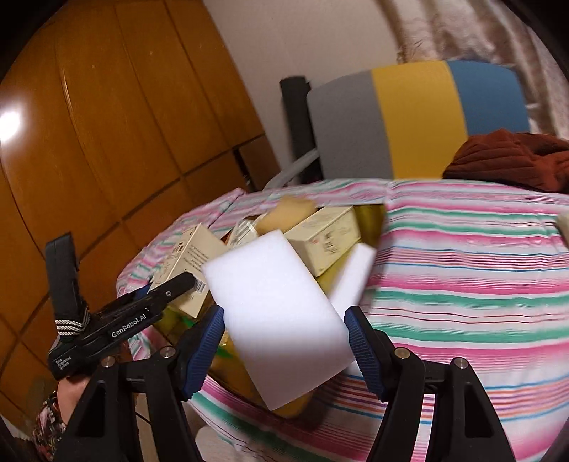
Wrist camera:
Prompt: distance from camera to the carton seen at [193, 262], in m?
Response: Approximately 0.22 m.

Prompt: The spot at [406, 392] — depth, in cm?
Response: Approximately 5 cm.

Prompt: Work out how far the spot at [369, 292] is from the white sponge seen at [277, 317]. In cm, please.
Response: Approximately 15 cm.

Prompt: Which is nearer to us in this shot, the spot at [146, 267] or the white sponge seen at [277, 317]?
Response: The white sponge seen at [277, 317].

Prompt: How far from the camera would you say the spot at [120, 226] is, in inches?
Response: Approximately 29 in.

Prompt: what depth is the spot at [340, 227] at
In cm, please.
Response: Approximately 27 cm.

